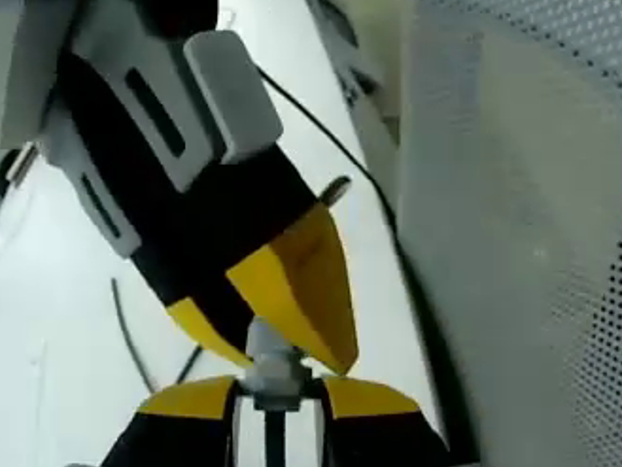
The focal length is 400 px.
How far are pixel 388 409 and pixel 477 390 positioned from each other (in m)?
0.20

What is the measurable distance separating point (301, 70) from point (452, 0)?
396 millimetres

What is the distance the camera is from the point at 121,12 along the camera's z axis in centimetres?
7.8

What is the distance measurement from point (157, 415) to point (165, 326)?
0.36 metres

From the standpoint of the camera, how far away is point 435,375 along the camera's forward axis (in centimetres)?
28.2

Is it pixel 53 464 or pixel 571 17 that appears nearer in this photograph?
pixel 571 17

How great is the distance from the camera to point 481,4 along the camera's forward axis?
120 mm

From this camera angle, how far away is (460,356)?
264 millimetres

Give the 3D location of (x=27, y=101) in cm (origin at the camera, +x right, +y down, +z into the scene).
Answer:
(-8.8, -4.0, 9.7)

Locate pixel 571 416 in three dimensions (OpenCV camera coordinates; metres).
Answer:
(0.169, 0.121, 0.197)

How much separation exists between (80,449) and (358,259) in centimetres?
42.1

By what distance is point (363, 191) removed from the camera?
364 millimetres

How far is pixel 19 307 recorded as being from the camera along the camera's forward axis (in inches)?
25.35

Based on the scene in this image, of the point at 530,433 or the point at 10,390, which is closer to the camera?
the point at 530,433

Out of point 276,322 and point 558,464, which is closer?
point 276,322

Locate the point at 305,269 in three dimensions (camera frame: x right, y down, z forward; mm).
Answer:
(-1, 9, 99)

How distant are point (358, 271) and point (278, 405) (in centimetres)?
23.2

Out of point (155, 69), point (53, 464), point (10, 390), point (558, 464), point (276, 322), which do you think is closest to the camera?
point (155, 69)

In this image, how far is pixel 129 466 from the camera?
0.204ft

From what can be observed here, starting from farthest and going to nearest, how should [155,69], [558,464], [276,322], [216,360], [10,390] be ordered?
1. [10,390]
2. [216,360]
3. [558,464]
4. [276,322]
5. [155,69]

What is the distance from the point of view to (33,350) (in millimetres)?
548

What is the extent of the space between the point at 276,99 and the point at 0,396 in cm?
74.3

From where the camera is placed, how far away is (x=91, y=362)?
1.488 feet
